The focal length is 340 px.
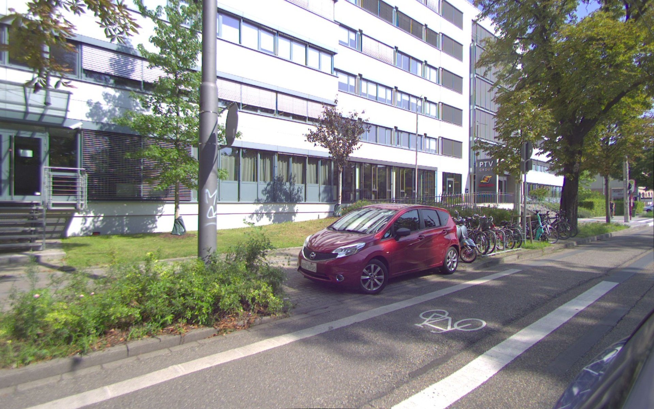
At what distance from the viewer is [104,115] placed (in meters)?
12.8

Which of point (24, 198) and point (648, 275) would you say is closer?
point (648, 275)

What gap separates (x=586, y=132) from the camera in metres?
17.2

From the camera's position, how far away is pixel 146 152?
409 inches

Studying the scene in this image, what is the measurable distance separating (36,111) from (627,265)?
18.1 meters

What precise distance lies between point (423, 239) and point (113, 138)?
12.4 metres

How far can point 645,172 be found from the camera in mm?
41255

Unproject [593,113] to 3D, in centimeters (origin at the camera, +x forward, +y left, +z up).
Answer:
(1353, -1085, 336)

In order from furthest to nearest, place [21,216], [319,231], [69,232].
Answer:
[69,232]
[21,216]
[319,231]

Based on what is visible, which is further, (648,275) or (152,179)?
(152,179)

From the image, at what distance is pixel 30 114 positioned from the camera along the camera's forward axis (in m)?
11.5

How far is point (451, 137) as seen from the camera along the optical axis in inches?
1249

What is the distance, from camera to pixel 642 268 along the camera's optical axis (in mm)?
7903

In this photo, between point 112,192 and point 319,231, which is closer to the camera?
point 319,231

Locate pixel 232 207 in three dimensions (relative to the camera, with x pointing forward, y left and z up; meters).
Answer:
(16.14, 4.33, -0.32)

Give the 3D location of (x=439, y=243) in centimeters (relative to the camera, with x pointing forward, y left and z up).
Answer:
(714, -248, -87)

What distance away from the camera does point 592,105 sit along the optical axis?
45.6 ft

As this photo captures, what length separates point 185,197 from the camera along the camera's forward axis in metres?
14.7

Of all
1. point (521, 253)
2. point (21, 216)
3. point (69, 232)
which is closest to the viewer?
point (521, 253)

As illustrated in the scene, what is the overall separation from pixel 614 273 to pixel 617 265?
4.62 feet

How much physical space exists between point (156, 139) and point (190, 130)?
1.30 m

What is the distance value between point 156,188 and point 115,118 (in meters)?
2.78

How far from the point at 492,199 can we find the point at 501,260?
21.3 metres
